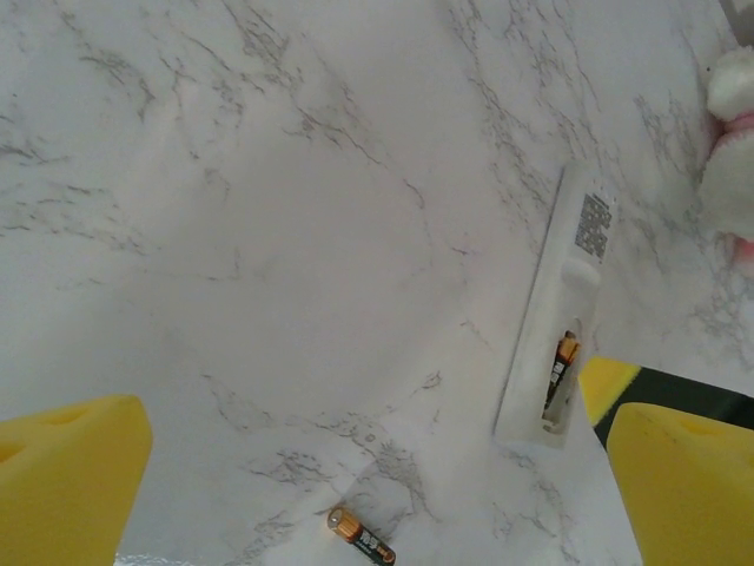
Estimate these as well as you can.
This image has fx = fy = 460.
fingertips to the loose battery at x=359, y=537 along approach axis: 6 centimeters
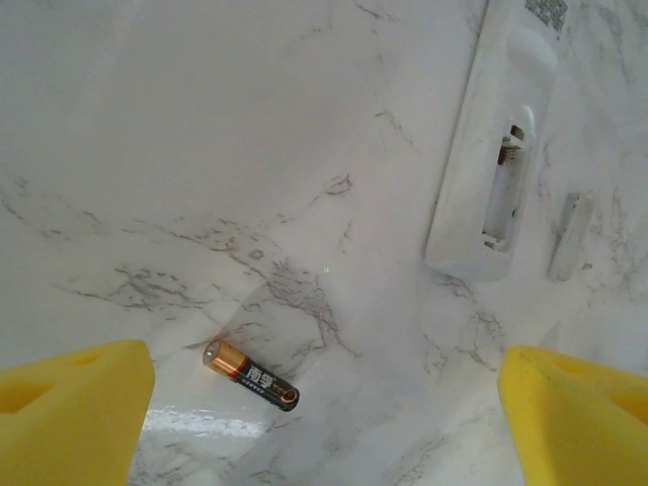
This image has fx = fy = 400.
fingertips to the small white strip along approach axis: 16 centimeters
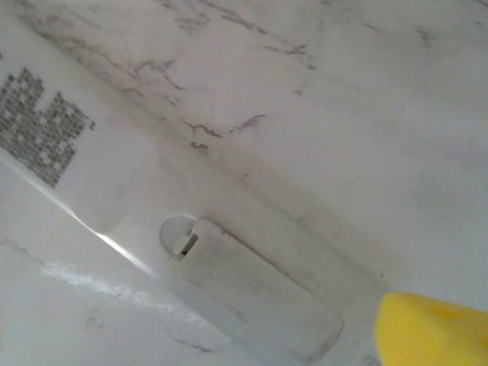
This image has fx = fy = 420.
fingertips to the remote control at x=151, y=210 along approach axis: 6 centimeters
